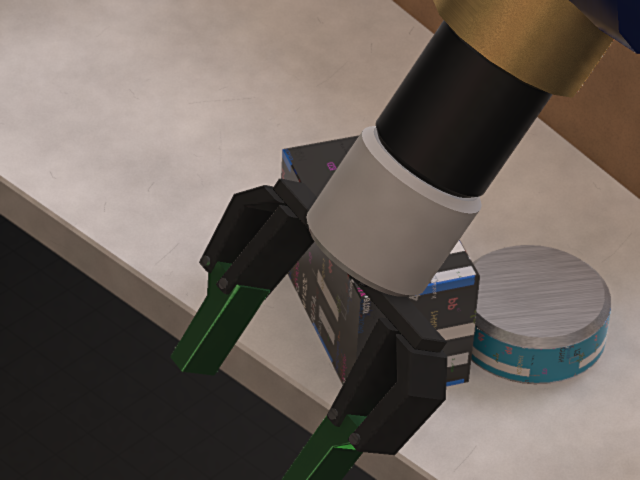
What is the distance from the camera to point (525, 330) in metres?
1.487

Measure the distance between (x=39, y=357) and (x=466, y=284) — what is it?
132.1 cm

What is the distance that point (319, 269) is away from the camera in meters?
1.500

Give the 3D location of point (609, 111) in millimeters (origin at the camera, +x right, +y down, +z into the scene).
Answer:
(172, -76, 1624)

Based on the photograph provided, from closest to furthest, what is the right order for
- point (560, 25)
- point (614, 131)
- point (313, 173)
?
point (560, 25), point (313, 173), point (614, 131)

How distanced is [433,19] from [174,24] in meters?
0.165

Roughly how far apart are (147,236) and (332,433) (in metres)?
0.525

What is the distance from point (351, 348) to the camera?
1468 millimetres

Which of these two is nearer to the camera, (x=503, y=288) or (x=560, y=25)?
(x=560, y=25)

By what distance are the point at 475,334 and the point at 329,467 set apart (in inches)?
16.59

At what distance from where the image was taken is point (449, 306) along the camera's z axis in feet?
4.793

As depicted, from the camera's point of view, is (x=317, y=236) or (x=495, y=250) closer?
(x=317, y=236)

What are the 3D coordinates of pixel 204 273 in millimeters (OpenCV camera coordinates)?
(-66, 19, 1565)

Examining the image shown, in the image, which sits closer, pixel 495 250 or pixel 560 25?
pixel 560 25

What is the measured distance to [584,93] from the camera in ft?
5.376

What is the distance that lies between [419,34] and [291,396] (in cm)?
33.5

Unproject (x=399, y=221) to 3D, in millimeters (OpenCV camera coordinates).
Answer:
(31, -7, 1057)

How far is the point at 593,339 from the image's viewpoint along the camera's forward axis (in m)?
1.497

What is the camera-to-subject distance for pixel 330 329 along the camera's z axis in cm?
150.1

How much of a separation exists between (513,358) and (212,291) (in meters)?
0.392

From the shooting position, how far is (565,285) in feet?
4.976

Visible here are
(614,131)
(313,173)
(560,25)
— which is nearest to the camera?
(560,25)

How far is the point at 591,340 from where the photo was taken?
4.908 feet
